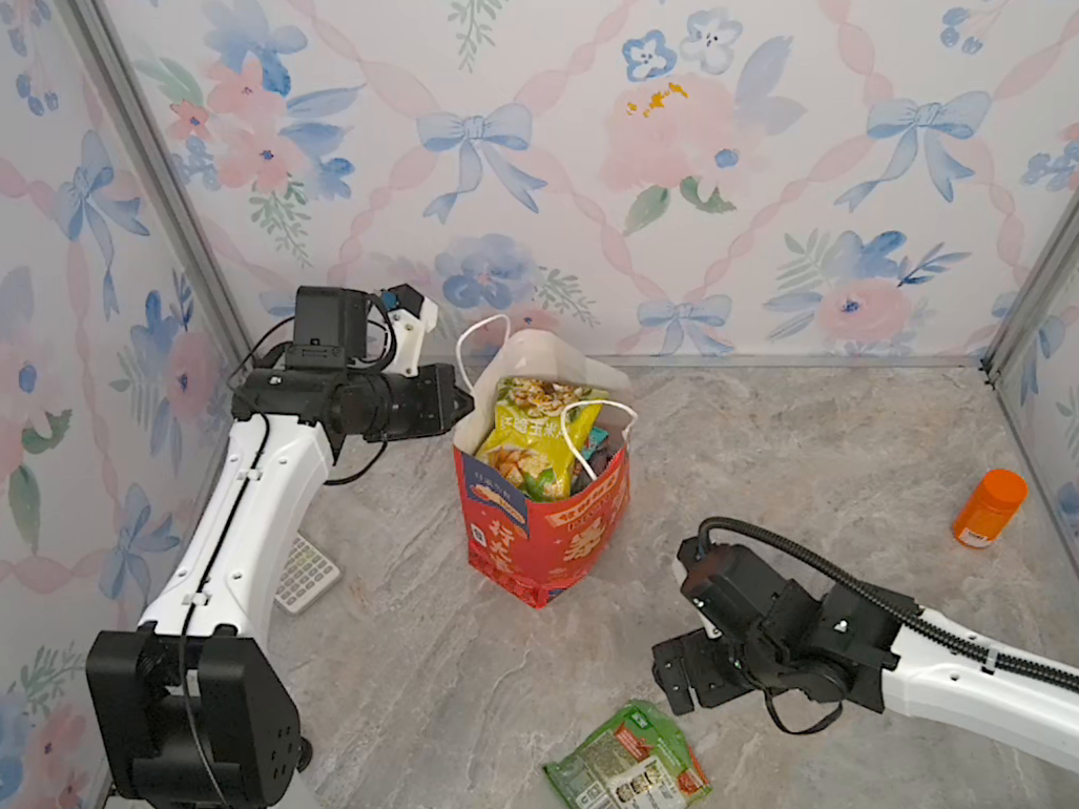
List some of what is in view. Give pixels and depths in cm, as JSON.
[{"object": "green snack bag barcode", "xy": [634, 775], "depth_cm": 82.9}, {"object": "white scientific calculator", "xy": [309, 574], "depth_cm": 97.9}]
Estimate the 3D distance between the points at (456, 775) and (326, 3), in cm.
85.8
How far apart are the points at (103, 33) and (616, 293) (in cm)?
69.5
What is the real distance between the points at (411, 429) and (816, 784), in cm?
56.8
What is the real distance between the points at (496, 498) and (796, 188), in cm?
59.2
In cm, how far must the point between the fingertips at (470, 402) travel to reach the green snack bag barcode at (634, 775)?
43.1
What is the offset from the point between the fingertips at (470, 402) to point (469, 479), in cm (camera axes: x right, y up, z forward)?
-0.1, -8.2, -0.2
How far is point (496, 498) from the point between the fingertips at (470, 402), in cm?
10.6
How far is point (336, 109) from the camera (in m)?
0.960
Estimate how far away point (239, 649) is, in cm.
44.3
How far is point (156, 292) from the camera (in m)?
1.025
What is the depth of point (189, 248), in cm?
106.3
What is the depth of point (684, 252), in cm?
112.1
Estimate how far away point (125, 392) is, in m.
0.954
